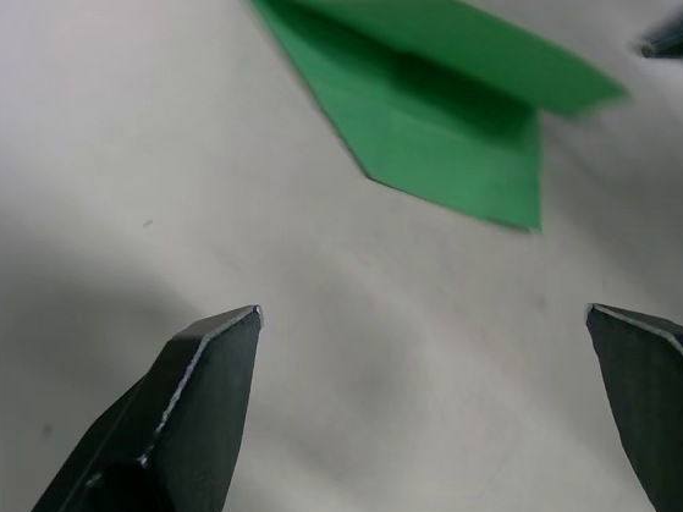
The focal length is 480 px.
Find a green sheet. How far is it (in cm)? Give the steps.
Position in the image: (438, 122)
Edge pixels: (265, 21), (541, 147)
Apparent size = √((541 - 265)² + (147 - 21)²) = 303 px
Actual size ≈ 13.2 cm
Distance from the camera = focal length × actual size / apparent size = 480 × 13.2 / 303 = 20.9 cm
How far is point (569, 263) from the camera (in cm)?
20.9
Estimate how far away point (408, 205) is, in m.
0.188
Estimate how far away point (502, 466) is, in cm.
16.6
